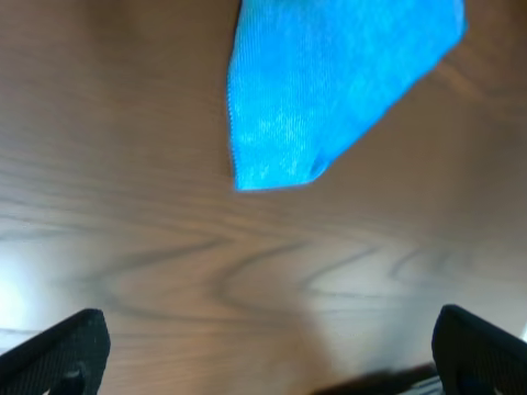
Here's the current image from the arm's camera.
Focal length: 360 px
**What left/right and up/down correction puts the cloth @ (333, 55) dead ahead of the jaws? Reply in plain English.**
That's 0.053 m right and 0.051 m up.

**how far in front of the tool tip is the cloth @ (333, 55), along the approach
Reply in plain English.**
Still 0.221 m.

